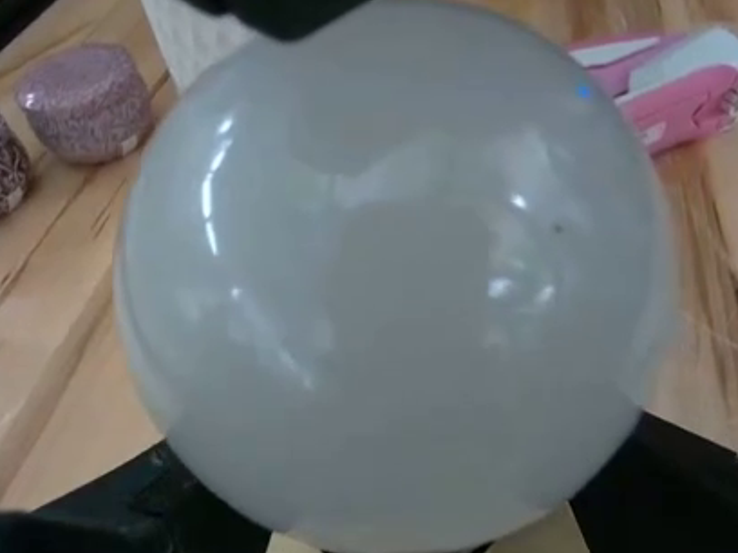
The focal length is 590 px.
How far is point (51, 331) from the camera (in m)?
0.239
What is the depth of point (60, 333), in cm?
23.7
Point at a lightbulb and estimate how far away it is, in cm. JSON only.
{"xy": [387, 259], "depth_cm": 5.7}
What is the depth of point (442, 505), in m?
0.061
